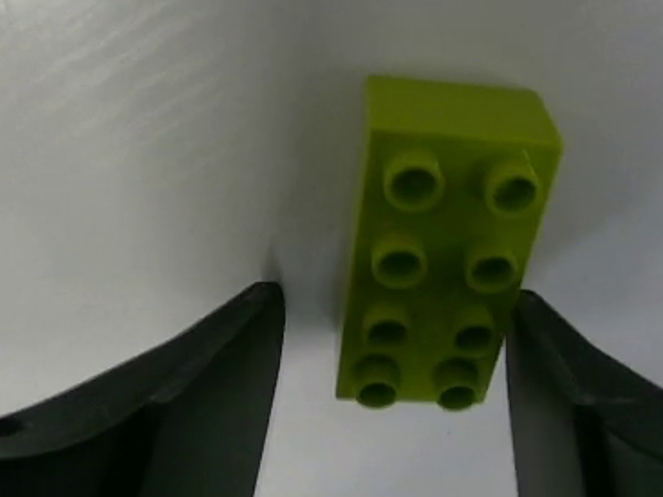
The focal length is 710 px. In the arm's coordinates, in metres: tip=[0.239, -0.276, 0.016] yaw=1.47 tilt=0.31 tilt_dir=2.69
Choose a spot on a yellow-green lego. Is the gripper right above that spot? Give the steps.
Yellow-green lego: pixel (459, 154)
Spot straight below the gripper: (385, 302)
Offset right in the picture ≈ 0.012 m
Offset up in the picture ≈ 0.043 m
Picture right, in the arm's axes = (cos(yaw), sin(yaw)) = (cos(1.47), sin(1.47)) = (0.101, 0.995)
Picture up, in the arm's axes = (-sin(yaw), cos(yaw)) = (-0.995, 0.101)
Move = offset right × picture right + offset up × picture up = 0.012 × (0.101, 0.995) + 0.043 × (-0.995, 0.101) = (-0.042, 0.016) m
New position = tip + move = (0.239, -0.276) + (-0.042, 0.016) = (0.197, -0.260) m
Length of the move = √((-0.042)² + 0.016²) = 0.045 m
Lined up (within 0.02 m)? 0.045 ≥ 0.02, so no
